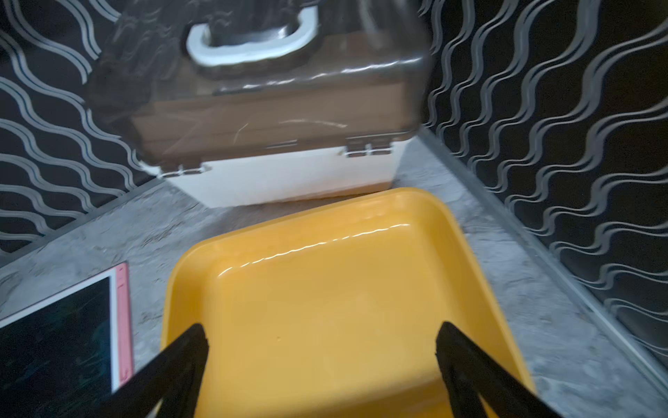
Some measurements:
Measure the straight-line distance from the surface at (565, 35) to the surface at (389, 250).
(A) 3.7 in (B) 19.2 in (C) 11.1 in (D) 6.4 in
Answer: (C) 11.1 in
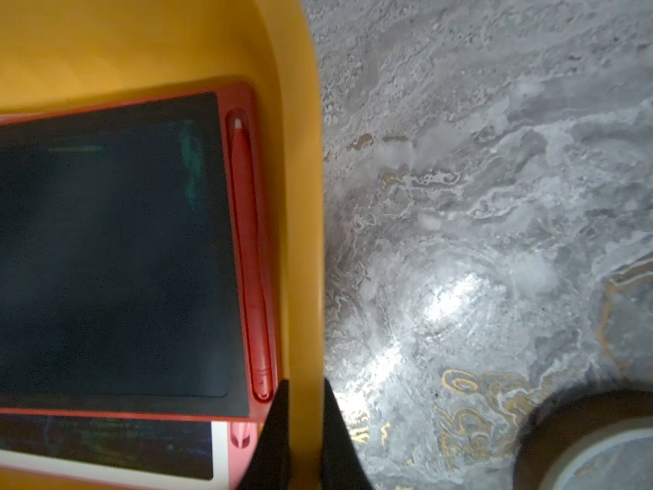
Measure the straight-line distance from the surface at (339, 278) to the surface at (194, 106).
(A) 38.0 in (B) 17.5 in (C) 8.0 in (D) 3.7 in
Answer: (D) 3.7 in
